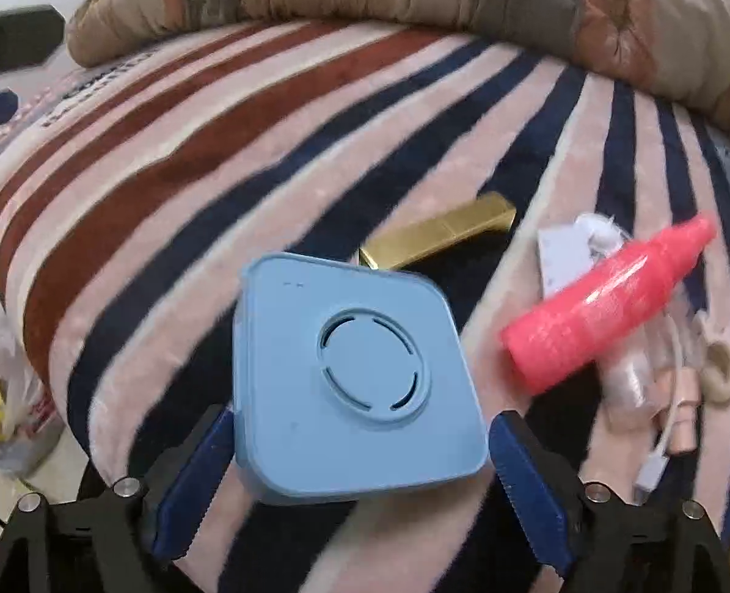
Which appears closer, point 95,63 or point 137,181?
point 137,181

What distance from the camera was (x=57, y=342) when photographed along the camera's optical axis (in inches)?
6.67

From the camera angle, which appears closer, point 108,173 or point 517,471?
point 517,471

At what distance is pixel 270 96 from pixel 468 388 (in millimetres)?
318

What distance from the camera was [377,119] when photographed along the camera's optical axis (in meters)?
0.275

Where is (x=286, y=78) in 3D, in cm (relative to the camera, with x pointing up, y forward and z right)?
(23.1, 34.4, -8.2)

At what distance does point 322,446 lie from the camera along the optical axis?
99mm

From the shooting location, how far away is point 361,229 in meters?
0.199

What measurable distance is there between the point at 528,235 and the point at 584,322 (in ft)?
0.283

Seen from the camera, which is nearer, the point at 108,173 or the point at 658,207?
the point at 658,207

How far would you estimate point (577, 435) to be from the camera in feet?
0.423

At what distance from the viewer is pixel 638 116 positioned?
1.037ft

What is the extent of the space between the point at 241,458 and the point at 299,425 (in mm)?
19

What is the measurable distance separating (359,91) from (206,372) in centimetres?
28.3

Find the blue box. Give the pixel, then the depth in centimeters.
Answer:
[352,374], 11.4 centimeters

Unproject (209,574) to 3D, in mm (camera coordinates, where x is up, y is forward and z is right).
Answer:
(-106, 106, -60)

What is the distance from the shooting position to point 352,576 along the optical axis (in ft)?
0.341

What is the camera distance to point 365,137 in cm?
25.9
